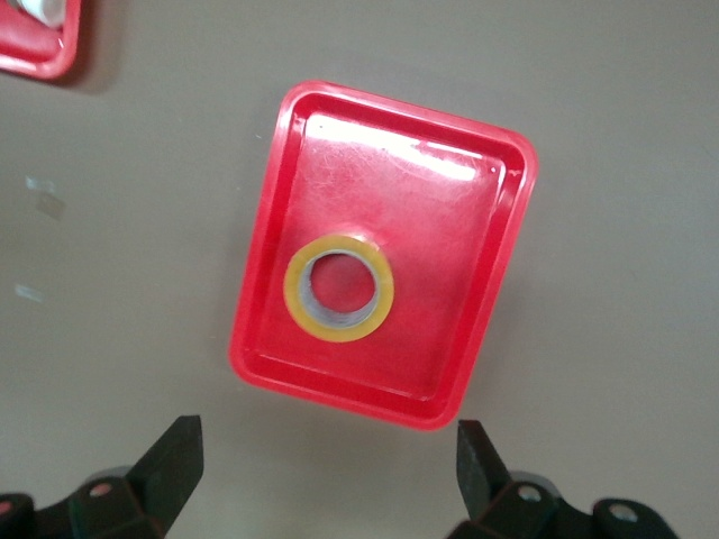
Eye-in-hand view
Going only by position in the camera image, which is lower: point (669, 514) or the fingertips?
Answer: Point (669, 514)
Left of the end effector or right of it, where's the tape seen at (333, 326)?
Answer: Left
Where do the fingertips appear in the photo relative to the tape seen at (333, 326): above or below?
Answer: Below
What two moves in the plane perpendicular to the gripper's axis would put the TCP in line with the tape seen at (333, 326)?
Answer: Left: 1.8 centimetres; down: 3.6 centimetres
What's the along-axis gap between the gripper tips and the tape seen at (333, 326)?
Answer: 30.7 centimetres
